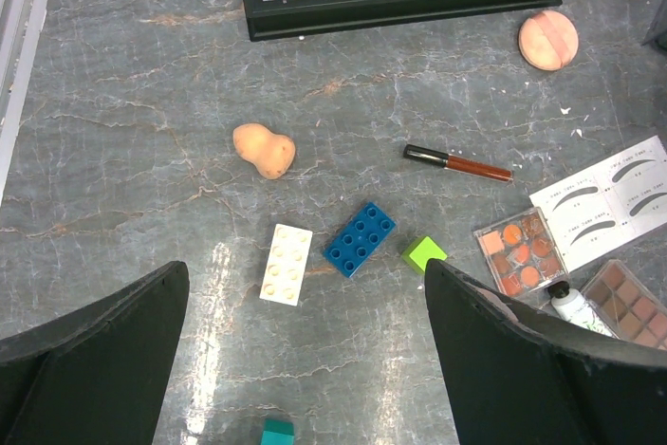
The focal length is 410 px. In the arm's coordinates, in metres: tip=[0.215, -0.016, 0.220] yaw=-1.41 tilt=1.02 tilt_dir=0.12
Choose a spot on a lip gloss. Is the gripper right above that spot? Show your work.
Lip gloss: at (416, 153)
Spot straight below the gripper: (290, 272)
Offset right in the image: about 0.113 m
Offset up in the image: about 0.106 m
Image right, in the arm's axes = (cos(yaw), sin(yaw)) = (cos(-1.41), sin(-1.41)) = (0.160, -0.987)
Image up, in the arm's axes = (-sin(yaw), cos(yaw)) = (0.987, 0.160)
Move = offset right * image right + offset up * image up = 0.113 * (0.160, -0.987) + 0.106 * (0.987, 0.160) = (0.123, -0.095) m
Target = tip + move = (0.215, -0.016) + (0.123, -0.095) = (0.338, -0.111) m
Length of the move = sqrt(0.123^2 + (-0.095)^2) = 0.155 m
Lined up (within 0.02 m)? 0.155 >= 0.02, so no
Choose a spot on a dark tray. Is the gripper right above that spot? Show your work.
Dark tray: at (285, 13)
Spot straight below the gripper: (290, 272)
Offset right in the image: about -0.006 m
Offset up in the image: about 0.221 m
Image right, in the arm's axes = (cos(yaw), sin(yaw)) = (cos(-1.41), sin(-1.41)) = (0.160, -0.987)
Image up, in the arm's axes = (-sin(yaw), cos(yaw)) = (0.987, 0.160)
Move = offset right * image right + offset up * image up = -0.006 * (0.160, -0.987) + 0.221 * (0.987, 0.160) = (0.217, 0.041) m
Target = tip + move = (0.215, -0.016) + (0.217, 0.041) = (0.432, 0.025) m
Length of the move = sqrt(0.217^2 + 0.041^2) = 0.221 m
Lined up (within 0.02 m)? 0.221 >= 0.02, so no
